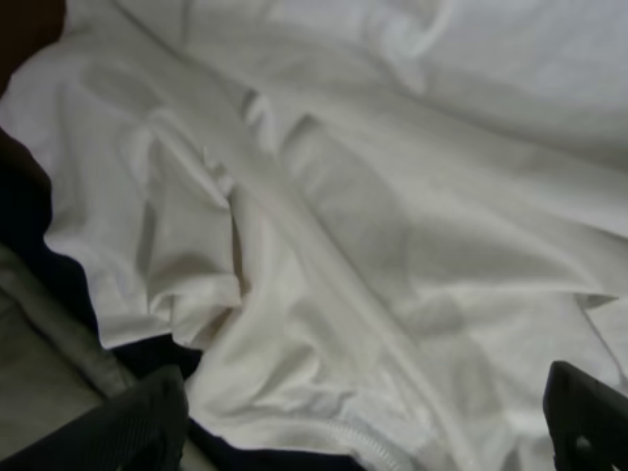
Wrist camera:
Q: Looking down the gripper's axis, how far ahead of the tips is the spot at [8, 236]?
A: 160 mm
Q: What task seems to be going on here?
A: A gripper seems to be handling or sorting clothes.
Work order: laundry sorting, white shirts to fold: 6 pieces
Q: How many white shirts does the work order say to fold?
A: 6 pieces
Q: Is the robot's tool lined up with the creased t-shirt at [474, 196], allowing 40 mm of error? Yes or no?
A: no
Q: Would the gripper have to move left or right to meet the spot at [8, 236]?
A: left
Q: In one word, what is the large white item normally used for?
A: Wearing
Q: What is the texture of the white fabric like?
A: The white fabric is smooth with many soft creases and folds.
